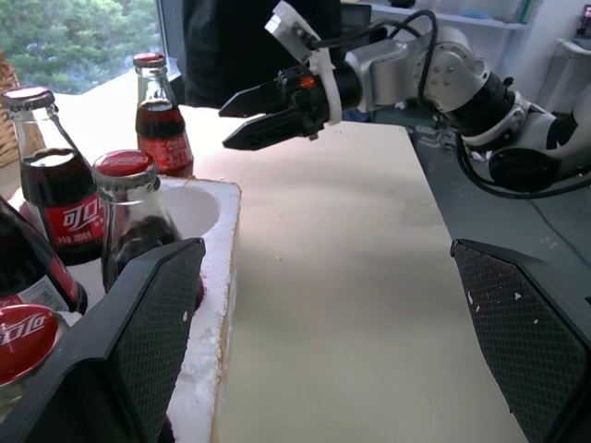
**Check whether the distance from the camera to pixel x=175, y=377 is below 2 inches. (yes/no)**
No.

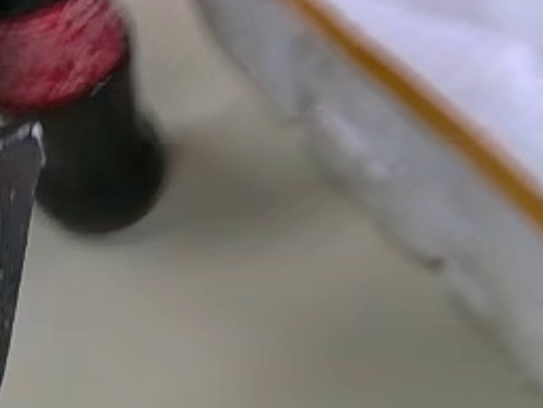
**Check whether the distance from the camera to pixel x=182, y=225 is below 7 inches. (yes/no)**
No.

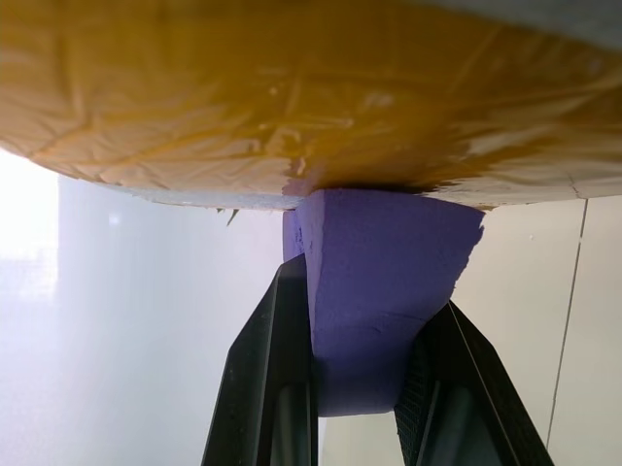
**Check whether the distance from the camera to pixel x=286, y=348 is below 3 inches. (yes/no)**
Yes.

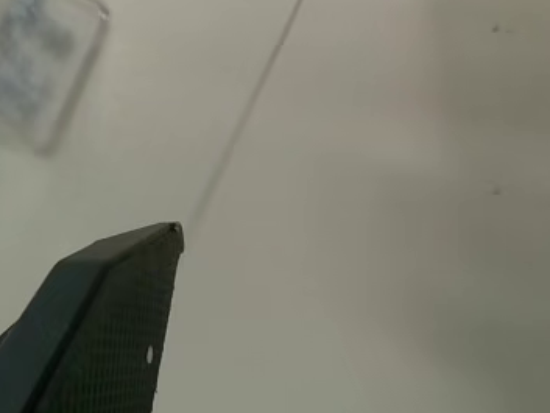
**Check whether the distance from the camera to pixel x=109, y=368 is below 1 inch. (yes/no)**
No.

